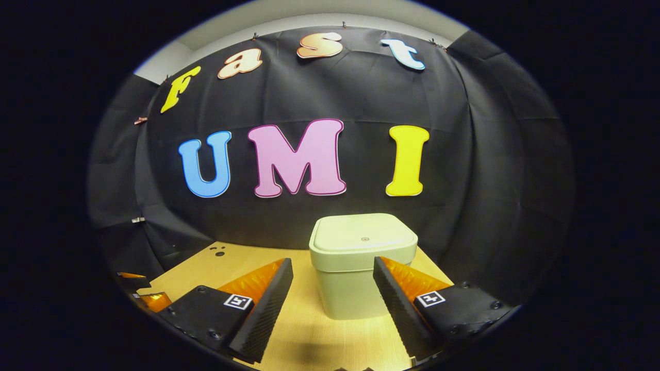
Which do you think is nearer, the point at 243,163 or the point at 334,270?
the point at 334,270

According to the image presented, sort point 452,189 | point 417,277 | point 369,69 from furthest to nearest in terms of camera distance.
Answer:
point 452,189 > point 369,69 > point 417,277

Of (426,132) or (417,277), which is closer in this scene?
(417,277)

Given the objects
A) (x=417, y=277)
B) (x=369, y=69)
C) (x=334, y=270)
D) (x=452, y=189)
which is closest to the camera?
(x=417, y=277)

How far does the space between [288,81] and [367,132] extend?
0.377m

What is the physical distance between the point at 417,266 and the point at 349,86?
2.585ft

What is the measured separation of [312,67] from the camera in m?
0.456

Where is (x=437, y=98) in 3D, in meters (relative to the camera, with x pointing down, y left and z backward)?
(-0.432, -0.440, -0.465)

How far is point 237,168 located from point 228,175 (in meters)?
0.058

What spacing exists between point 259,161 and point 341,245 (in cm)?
47.3

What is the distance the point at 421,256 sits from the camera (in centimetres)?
55.2

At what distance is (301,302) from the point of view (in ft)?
1.285

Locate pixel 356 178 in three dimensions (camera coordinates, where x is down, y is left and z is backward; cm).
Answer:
(-5.3, -9.5, -58.4)

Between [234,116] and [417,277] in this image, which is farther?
[234,116]

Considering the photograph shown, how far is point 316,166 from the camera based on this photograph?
572 millimetres

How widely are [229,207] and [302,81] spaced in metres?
0.670

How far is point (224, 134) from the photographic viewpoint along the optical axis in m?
0.528

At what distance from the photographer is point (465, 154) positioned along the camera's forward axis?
52.8 cm

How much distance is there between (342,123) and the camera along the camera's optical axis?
0.523m

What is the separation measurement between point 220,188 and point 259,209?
20.7cm

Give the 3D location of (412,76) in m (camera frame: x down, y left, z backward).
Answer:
(-0.525, -0.332, -0.443)

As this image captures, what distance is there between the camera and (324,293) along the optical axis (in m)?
0.272

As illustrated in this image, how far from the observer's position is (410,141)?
0.528 metres
